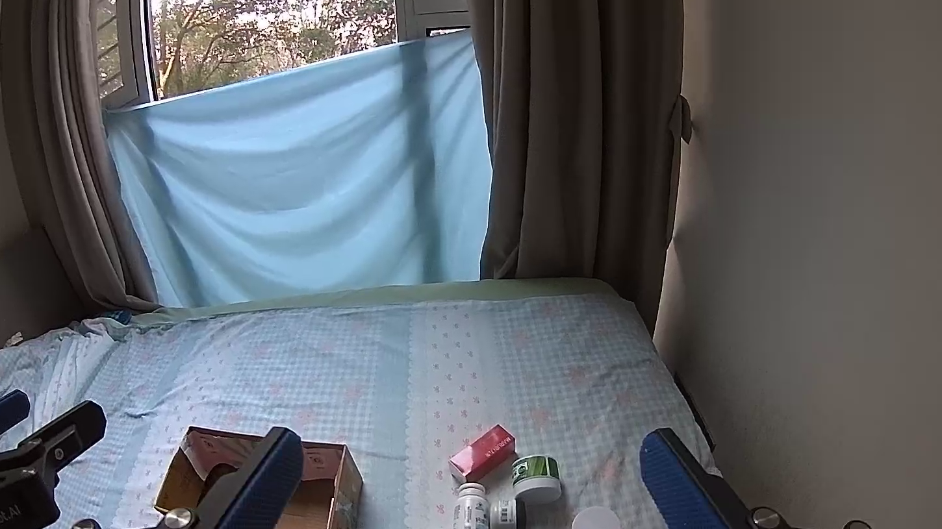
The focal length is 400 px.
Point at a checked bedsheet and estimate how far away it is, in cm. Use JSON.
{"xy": [534, 369], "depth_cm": 77.1}
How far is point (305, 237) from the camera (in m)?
1.161
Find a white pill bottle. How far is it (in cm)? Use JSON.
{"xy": [471, 519], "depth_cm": 49.7}
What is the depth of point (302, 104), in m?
0.925
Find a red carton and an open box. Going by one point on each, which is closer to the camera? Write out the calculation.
Red carton: at (483, 453), depth ≈ 59.2 cm
Open box: at (305, 518), depth ≈ 53.2 cm
Depths: 53.2 < 59.2
Closer to the camera: open box
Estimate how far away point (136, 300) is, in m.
1.038
